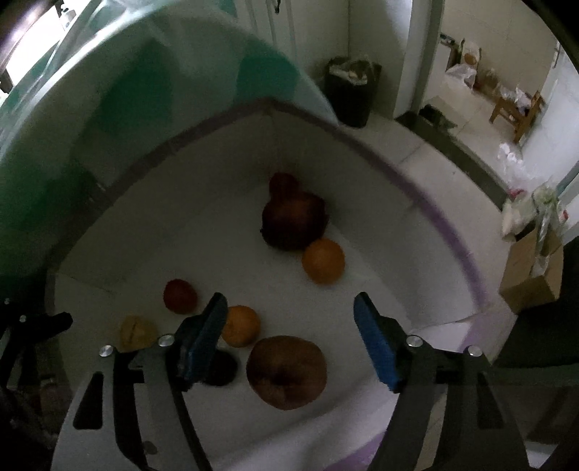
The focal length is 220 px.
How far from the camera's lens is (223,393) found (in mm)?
177

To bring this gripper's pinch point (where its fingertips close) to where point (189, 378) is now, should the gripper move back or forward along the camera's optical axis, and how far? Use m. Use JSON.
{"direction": "back", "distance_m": 0.068}

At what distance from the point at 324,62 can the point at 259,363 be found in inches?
44.70

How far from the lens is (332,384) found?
0.176 meters

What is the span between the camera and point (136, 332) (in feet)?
0.584

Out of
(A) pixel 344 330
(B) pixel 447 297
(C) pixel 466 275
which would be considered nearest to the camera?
(C) pixel 466 275

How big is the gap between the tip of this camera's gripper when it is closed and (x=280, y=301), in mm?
88

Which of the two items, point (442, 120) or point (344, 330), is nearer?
point (344, 330)

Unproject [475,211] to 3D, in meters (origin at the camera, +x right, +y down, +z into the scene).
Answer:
(0.796, -0.121, 0.710)

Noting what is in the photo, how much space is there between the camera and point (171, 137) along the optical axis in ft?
0.527

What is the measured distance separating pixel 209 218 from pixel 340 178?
16.1cm

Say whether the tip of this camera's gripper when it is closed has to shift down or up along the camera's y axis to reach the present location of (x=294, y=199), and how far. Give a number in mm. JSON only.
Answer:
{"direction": "up", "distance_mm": 73}

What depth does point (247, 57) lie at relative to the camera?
12.4cm

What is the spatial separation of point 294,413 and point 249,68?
30.4cm

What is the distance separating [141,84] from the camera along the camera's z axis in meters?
0.090

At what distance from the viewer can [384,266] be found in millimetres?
196

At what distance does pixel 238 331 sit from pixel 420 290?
15.8 centimetres

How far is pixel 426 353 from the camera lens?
0.207 ft

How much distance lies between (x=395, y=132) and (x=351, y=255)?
0.969 m

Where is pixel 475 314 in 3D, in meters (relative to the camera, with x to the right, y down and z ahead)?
(0.117, 0.047, 0.099)

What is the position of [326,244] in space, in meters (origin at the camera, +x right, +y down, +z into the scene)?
(0.032, 0.004, 0.196)

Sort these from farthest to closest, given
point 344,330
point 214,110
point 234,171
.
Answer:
point 234,171
point 344,330
point 214,110

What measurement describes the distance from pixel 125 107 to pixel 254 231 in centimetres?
18.3

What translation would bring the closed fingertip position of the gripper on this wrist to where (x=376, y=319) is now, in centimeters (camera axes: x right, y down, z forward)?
(3.6, -0.2, -4.2)

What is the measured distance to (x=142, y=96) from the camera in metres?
0.101

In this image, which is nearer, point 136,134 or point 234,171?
point 136,134

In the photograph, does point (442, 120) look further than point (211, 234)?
Yes
